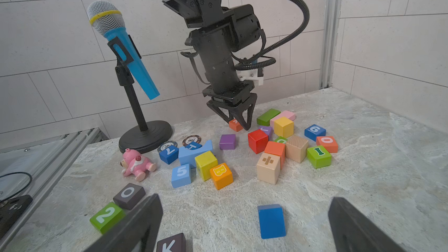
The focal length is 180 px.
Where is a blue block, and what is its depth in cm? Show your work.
Location: (272, 222)
Opposite edges: (259, 222), (284, 219)
Span in pixels = √((284 - 259)² + (222 - 219)²) = 25 px
True span ≈ 3.1 cm
Distance = focal length × true span / span in pixels = 180 × 3.1 / 25 = 22.3 cm
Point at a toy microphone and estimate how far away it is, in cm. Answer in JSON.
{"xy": [105, 17], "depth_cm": 31.4}
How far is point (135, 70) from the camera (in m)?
0.36
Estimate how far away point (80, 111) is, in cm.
49.4
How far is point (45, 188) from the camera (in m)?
0.33
